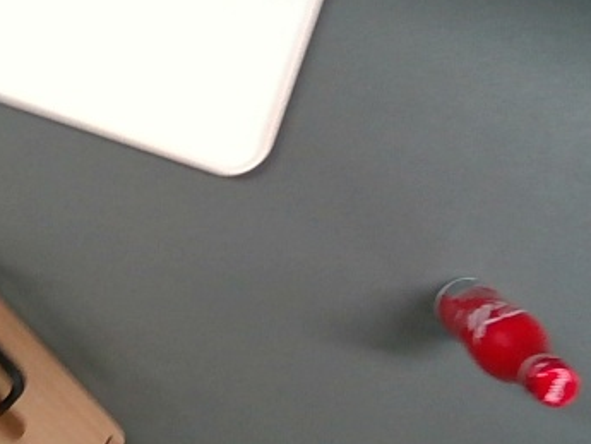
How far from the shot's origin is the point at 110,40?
546 millimetres

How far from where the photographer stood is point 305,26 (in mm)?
554

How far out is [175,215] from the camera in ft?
1.874

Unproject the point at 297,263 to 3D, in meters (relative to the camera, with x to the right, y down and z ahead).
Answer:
(0.001, 0.037, 0.583)

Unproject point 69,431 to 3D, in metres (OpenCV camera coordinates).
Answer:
(-0.185, 0.171, 0.519)

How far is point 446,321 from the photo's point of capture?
56.8cm

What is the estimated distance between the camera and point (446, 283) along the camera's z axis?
59.2 centimetres

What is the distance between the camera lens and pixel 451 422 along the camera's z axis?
0.610m

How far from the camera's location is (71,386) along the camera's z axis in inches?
22.49

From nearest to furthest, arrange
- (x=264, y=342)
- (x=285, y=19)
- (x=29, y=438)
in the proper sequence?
(x=29, y=438), (x=285, y=19), (x=264, y=342)

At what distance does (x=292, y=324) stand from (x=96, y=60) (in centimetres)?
28.3

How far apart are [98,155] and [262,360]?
0.233m

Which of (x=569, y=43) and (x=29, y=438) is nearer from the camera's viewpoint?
(x=29, y=438)

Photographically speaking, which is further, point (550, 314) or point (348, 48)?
point (550, 314)

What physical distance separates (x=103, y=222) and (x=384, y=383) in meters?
0.291

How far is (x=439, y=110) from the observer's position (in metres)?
0.570

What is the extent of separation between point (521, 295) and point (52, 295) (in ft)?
1.371

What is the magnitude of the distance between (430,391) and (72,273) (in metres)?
0.341

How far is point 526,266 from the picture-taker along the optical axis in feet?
1.946

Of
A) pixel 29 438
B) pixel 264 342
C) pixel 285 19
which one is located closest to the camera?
pixel 29 438

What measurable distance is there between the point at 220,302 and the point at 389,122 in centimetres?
21.4

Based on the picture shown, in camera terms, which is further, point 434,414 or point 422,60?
point 434,414

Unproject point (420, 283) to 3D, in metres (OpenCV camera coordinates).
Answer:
(0.109, 0.055, 0.590)
